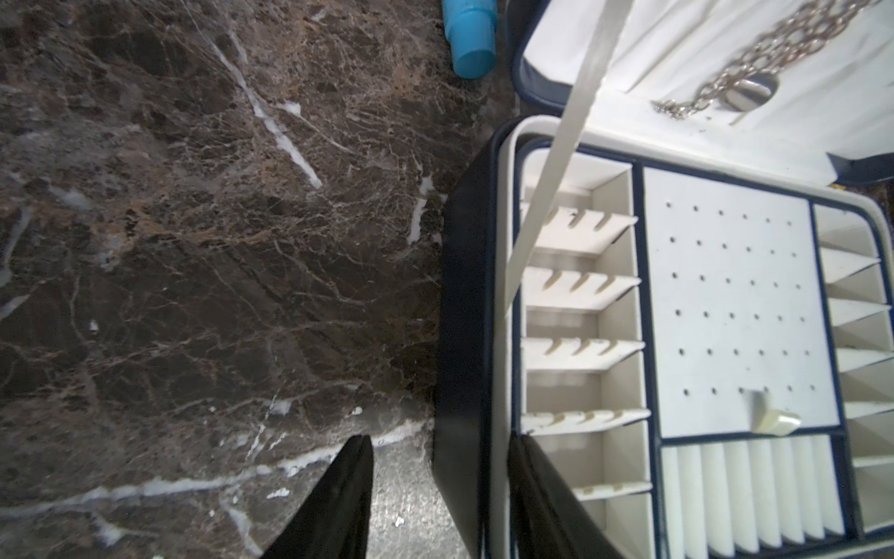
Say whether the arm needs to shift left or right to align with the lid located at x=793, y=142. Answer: right
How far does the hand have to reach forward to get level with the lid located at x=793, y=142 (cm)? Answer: 11.0 centimeters
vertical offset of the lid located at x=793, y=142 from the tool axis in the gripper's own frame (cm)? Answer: up 7.1 centimeters
